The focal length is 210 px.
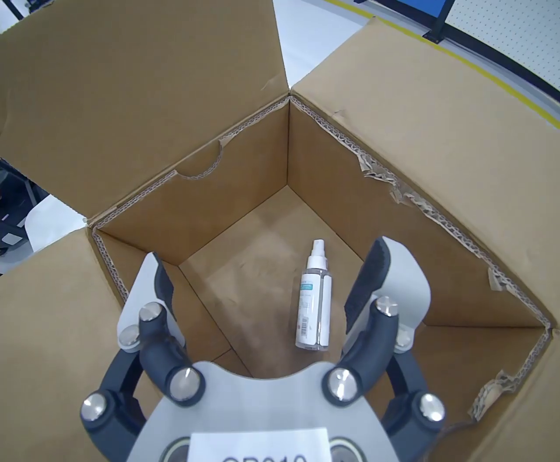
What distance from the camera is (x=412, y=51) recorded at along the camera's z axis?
7.43 inches

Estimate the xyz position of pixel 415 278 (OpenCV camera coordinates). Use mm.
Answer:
(55, 18, 80)

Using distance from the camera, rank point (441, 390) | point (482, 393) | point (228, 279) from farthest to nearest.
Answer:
point (228, 279) > point (441, 390) > point (482, 393)

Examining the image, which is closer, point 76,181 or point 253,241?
point 76,181

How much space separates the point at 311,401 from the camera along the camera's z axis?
0.175ft

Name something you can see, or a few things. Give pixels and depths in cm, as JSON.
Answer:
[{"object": "small white spray bottle", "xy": [314, 298], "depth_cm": 25.3}]

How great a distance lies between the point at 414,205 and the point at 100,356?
0.255 m

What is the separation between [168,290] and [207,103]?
0.154m

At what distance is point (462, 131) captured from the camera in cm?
16.4

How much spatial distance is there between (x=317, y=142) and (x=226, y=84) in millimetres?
104

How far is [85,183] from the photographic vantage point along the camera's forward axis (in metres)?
0.156

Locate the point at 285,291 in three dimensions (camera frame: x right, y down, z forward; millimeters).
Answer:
(15, 81, 291)

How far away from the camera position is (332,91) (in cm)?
19.6

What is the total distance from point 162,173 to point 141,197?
0.029 meters

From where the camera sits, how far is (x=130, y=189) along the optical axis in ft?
0.592

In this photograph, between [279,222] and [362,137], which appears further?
[279,222]

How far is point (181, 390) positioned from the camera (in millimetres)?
53

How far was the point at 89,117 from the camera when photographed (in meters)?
0.132
